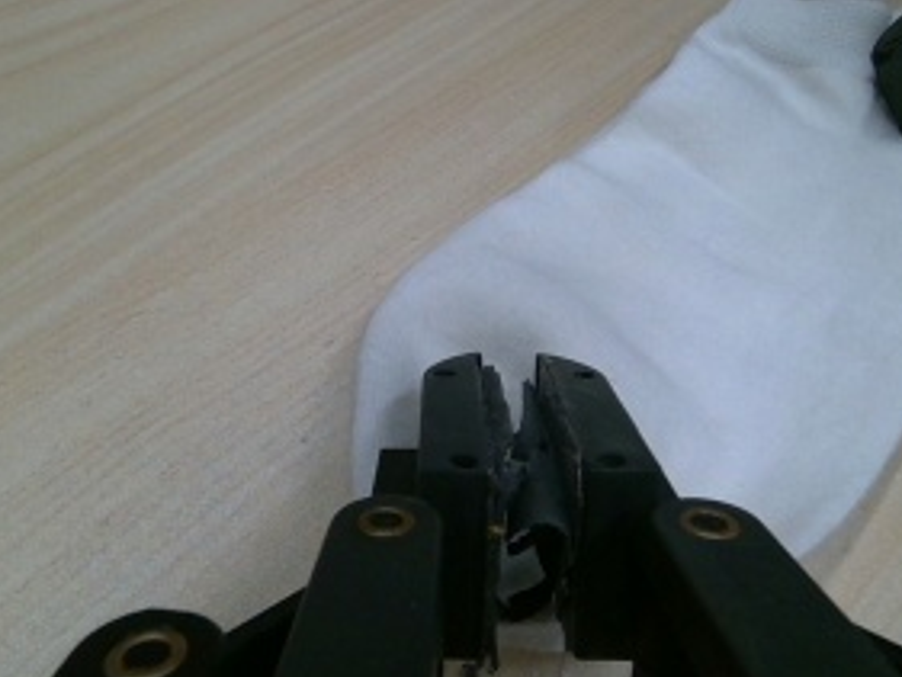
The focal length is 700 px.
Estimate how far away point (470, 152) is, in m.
0.155
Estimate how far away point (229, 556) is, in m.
0.107
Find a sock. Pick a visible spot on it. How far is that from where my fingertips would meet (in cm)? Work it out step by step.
Where the fingertips would meet: pixel (509, 428), depth ≈ 11.4 cm
Sock: pixel (752, 258), depth ≈ 13.7 cm
Ahead = object depth − fingertip depth = 13.7 − 11.4 = 2.3 cm
Right of the fingertips ≈ 5.0 cm
Down from the fingertips ≈ -3.2 cm
Distance = √(ahead² + right² + down²) = √(2.3² + 5.0² + (-3.2)²) = 6.4 cm
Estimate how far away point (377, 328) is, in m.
0.120
